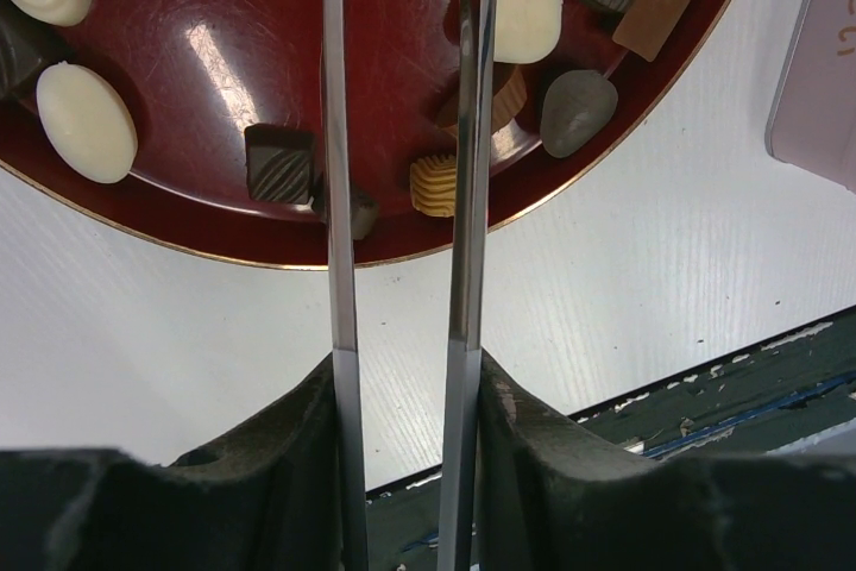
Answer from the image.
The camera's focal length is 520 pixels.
Input: What's the straight-line gap from fingertip to the red plate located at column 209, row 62 in cm? A rough figure will do.
Output: 13 centimetres.
